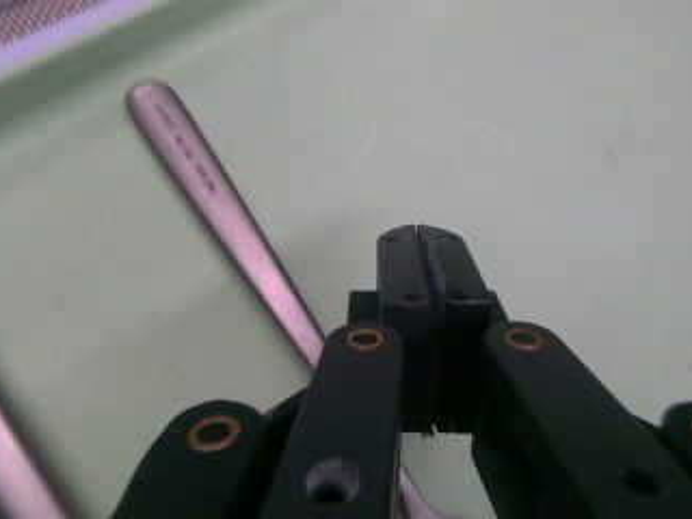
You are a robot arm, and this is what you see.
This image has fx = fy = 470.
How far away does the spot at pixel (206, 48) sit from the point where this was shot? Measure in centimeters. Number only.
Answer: 14
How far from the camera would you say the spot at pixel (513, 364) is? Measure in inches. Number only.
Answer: 3
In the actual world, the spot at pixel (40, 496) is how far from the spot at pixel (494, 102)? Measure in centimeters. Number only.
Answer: 16
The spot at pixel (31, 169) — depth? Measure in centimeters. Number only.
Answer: 12
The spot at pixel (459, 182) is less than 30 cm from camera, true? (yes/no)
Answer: Yes.
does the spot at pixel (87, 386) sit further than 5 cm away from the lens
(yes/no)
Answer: Yes.
